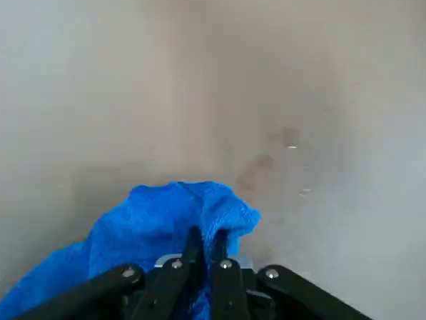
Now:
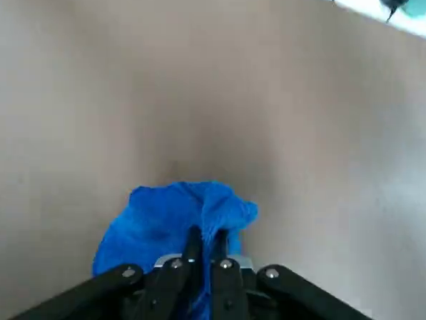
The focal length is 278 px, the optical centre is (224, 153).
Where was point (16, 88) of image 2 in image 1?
[124, 55]
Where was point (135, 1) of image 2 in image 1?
out of view
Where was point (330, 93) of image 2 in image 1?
out of view
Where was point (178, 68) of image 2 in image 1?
[271, 25]
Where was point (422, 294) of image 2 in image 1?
out of view
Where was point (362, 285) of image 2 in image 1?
out of view
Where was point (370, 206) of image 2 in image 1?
out of view
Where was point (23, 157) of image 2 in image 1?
[136, 122]
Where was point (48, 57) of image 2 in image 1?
[147, 22]
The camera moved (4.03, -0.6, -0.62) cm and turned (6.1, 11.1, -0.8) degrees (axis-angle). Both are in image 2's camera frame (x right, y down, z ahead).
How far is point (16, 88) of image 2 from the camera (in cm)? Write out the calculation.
Match in image 1: (124, 55)
Lens distortion: small
Without the rotation = (124, 55) rotated by (-6.1, -11.1, 0.8) degrees = (64, 78)
Shift in x = 64 - 16 = 48 px
Pixels from centre = 64 - 224 = -160 px
Depth = (focal length * move right - pixels from centre * move ahead) / shift = (278 * 4.03 - (-160) * (-0.62)) / 48 = (1120.34 - 99.2) / 48 = 1021.14 / 48 = 21.3 cm
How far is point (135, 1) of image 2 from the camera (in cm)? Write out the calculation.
Match in image 1: out of view, so can't triangulate
Depth ~ 28.4 cm
